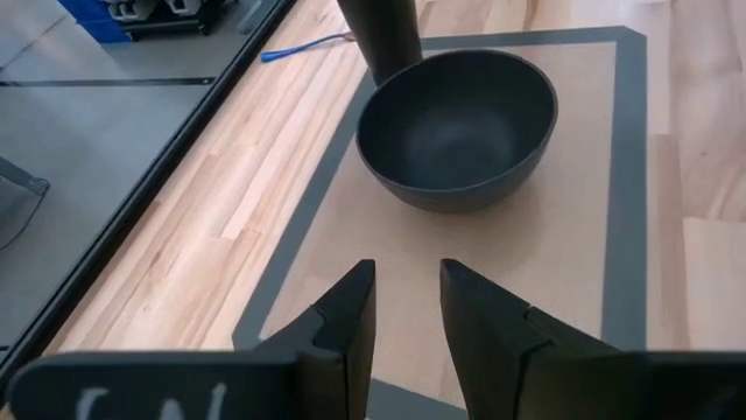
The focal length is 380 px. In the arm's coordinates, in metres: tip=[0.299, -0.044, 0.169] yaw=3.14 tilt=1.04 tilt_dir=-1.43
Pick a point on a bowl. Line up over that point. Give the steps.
Bowl: at (458, 126)
Going straight down, the gripper lands at: (459, 409)
Error right in the image ≈ 0.034 m
Error up in the image ≈ 0.227 m
Image right, in the arm's axes = (cos(yaw), sin(yaw)) = (cos(3.14), sin(3.14)) = (-1.000, 0.002)
Image up, in the arm's axes = (-sin(yaw), cos(yaw)) = (-0.002, -1.000)
Move = error right · image right + error up · image up = 0.034 · (-1.000, 0.002) + 0.227 · (-0.002, -1.000) = (-0.034, -0.227) m
New position = tip + move = (0.299, -0.044) + (-0.034, -0.227) = (0.265, -0.271) m
Length of the move = √((-0.034)² + (-0.227)²) = 0.230 m
Lined up before the move (within 0.02 m)? 0.230 ≥ 0.02, so no
